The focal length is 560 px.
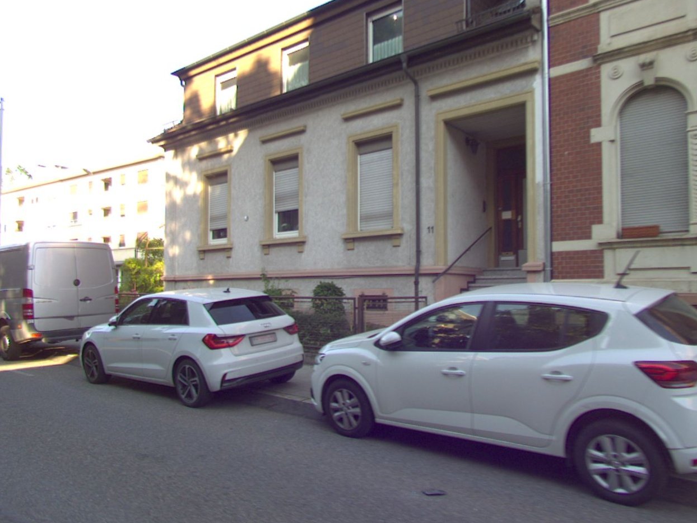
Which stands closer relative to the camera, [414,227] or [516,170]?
[414,227]

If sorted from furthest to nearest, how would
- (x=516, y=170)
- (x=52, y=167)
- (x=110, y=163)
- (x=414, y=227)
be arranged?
1. (x=52, y=167)
2. (x=110, y=163)
3. (x=516, y=170)
4. (x=414, y=227)

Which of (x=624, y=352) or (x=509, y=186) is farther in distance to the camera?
(x=509, y=186)

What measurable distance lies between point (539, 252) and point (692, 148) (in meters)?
3.82

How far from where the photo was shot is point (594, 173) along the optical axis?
915cm

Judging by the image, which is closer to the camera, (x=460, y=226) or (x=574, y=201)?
(x=574, y=201)

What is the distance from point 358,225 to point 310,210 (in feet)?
4.68

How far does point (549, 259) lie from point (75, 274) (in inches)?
357

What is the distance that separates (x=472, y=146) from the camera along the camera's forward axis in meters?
11.7

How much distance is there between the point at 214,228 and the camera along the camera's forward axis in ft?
52.9

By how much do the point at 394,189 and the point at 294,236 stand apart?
296cm

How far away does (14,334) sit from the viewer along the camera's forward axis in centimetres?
1082

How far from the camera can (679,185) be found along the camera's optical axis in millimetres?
8567

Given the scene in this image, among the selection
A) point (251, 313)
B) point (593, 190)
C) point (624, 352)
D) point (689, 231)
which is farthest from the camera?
point (593, 190)

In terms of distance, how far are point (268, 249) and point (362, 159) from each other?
11.2ft

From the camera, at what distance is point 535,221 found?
11902mm

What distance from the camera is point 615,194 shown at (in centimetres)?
901

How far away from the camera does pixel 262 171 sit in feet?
47.2

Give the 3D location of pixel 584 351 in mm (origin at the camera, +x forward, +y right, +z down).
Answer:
(4254, 1768, 656)

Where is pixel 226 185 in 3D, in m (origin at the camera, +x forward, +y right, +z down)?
(15.63, -3.42, -2.08)

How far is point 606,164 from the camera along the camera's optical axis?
9039 mm

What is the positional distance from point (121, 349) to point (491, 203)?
810 cm

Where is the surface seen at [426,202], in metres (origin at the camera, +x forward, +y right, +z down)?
(11.18, 1.55, -1.13)
